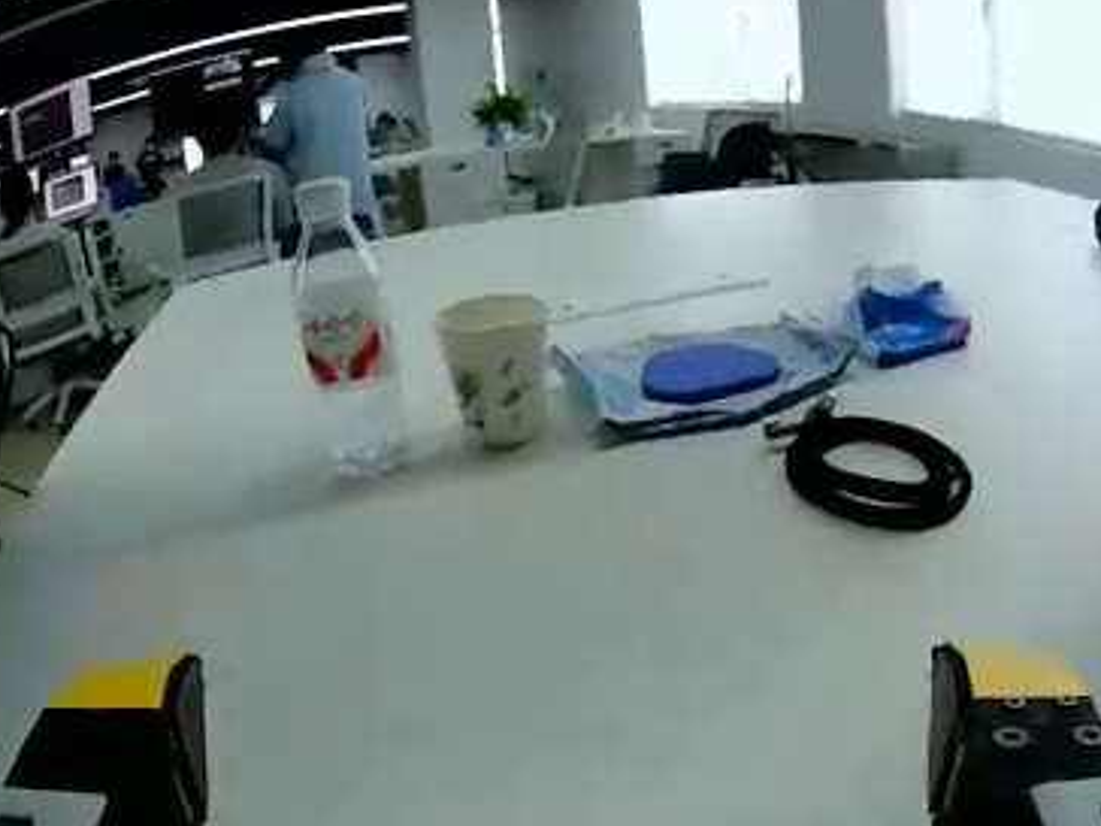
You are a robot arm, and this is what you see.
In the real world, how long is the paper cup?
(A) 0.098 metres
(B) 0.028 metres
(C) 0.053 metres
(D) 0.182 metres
(A)
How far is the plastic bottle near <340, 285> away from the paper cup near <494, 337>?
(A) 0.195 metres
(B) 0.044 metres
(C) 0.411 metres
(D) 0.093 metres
(D)
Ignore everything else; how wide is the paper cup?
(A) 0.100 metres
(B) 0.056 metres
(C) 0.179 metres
(B)
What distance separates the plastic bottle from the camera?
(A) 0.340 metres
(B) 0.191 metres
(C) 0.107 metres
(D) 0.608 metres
(A)
